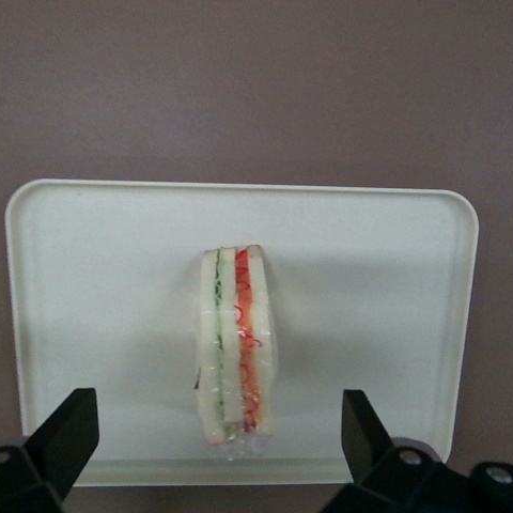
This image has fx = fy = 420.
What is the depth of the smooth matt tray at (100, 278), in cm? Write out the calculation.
Actual size ≈ 38.7 cm
Edges: (14, 331), (464, 343)
Apparent size = √((464 - 14)² + (343 - 331)²) = 450 px
Depth = focal length · actual size / apparent size = 420 · 38.7 / 450 = 36.1 cm
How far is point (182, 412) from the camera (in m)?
0.36
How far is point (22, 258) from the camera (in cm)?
33.3
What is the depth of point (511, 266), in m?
0.36
